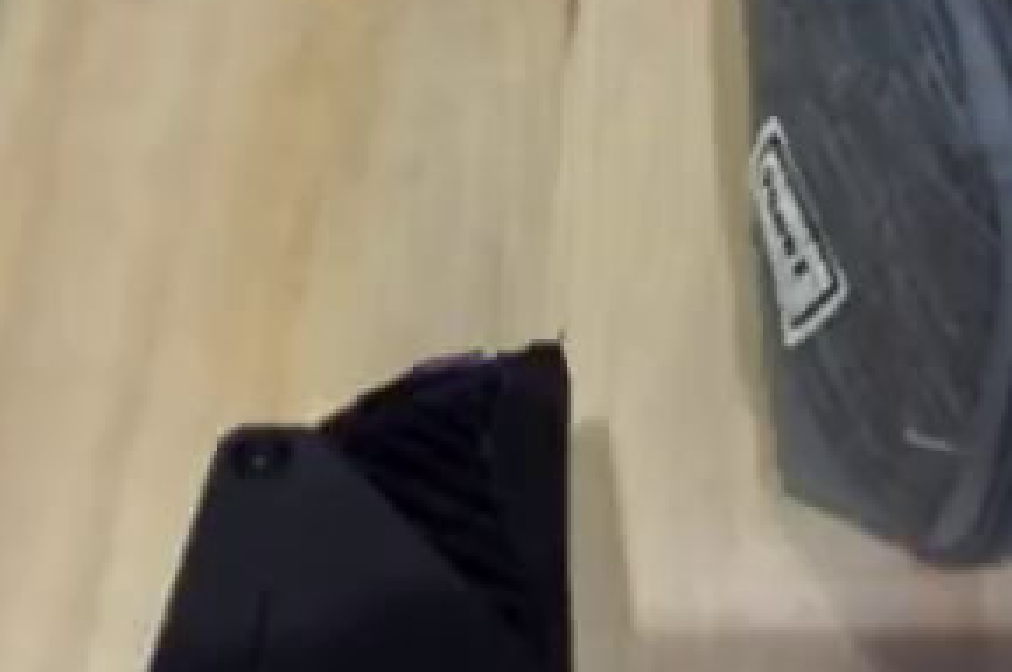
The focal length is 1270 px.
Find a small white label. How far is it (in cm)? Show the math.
Location: (803, 267)
Opposite edges: (771, 120), (819, 331)
Apparent size = √((819 − 771)² + (331 − 120)²) = 216 px
Real size ≈ 3.9 cm
Distance = focal length × real size ÷ apparent size = 1270 × 3.9 ÷ 216 = 22.9 cm
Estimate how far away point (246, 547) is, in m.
0.149
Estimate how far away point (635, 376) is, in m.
0.272
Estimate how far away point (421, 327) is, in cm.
28.6
